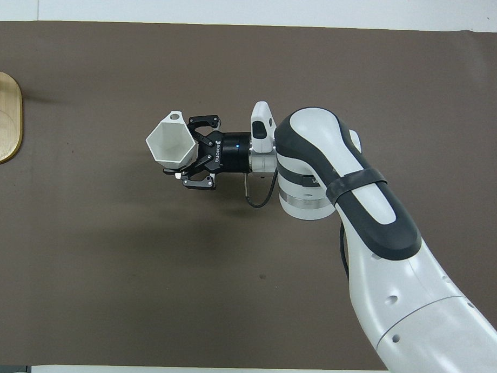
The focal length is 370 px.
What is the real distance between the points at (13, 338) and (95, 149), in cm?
46.0
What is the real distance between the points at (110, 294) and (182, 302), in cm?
16.5
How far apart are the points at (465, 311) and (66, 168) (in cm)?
77.3
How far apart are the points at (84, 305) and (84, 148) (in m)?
0.360
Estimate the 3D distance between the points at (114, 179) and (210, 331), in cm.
40.9
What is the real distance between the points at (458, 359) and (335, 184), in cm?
20.6
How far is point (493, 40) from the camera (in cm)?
88.3
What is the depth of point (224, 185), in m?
0.861
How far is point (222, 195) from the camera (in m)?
0.849
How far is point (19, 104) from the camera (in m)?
0.859
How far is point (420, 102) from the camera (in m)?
0.877
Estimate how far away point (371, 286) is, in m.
0.399
